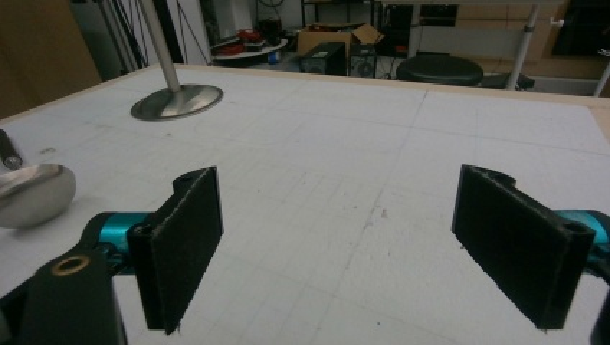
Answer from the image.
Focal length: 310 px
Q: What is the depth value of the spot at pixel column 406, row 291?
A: 0.201 m
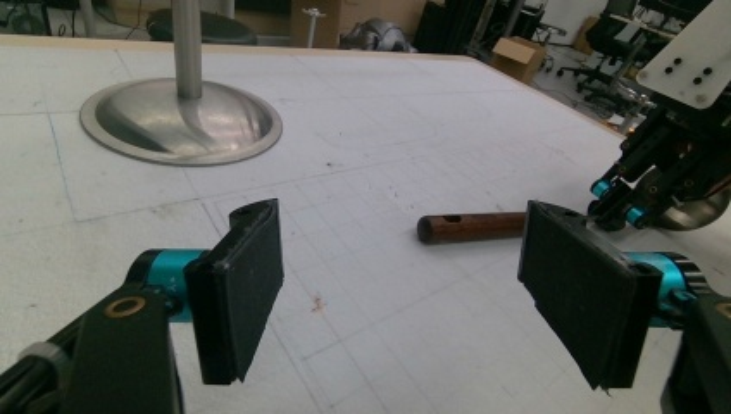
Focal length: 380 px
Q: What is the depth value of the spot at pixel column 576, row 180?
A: 0.401 m
